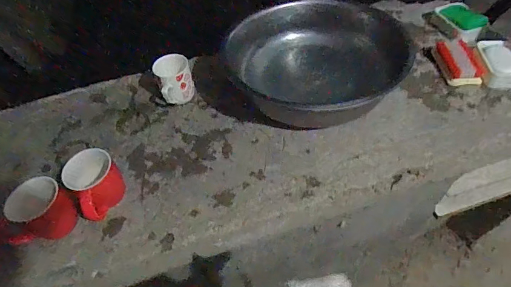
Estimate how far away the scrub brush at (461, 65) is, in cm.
74.0
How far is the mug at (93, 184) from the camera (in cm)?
57.7
